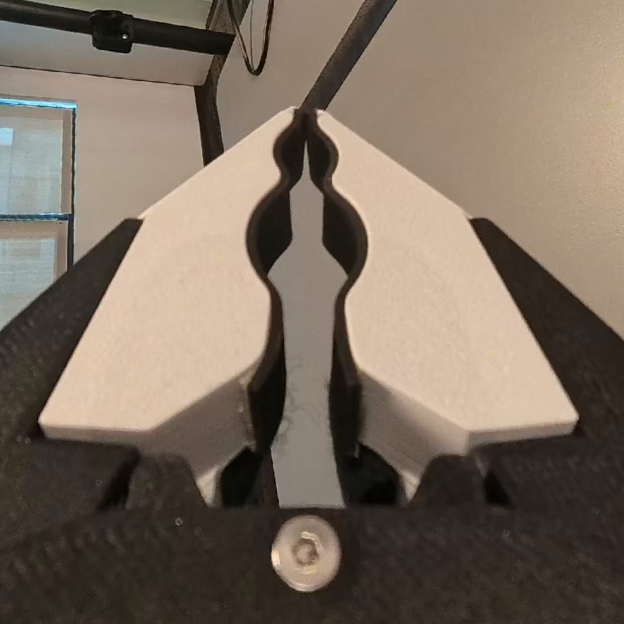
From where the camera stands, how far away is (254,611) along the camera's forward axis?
5.4 cm

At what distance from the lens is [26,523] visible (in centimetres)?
6.3

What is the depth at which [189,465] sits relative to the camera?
0.237ft

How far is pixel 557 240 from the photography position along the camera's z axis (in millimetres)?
199

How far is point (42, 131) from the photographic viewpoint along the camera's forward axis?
9.536 feet

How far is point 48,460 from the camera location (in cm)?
6.7

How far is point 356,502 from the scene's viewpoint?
33.6 cm

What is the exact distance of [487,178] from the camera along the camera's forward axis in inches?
8.81
